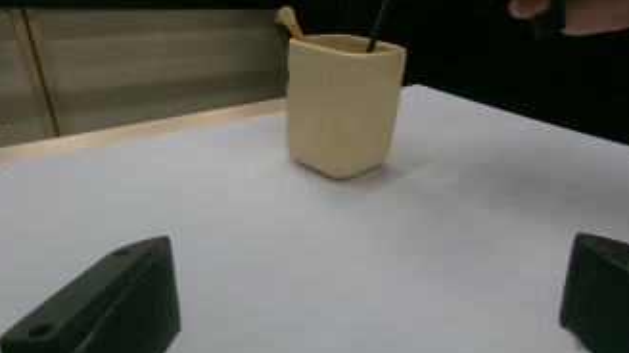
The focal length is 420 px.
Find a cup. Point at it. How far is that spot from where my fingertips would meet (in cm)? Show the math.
Where the fingertips would meet: pixel (366, 248), depth ≈ 11.2 cm
Cup: pixel (344, 104), depth ≈ 33.4 cm
Forward = object depth - fingertip depth = 33.4 - 11.2 = 22.2 cm
Right of the fingertips ≈ 0.3 cm
Down from the fingertips ≈ -10.3 cm
Straight-line distance = √(forward² + right² + down²) = √(22.2² + 0.3² + (-10.3)²) = 24.5 cm
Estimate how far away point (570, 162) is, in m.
0.466
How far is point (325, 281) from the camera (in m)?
0.260
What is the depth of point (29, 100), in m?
1.241
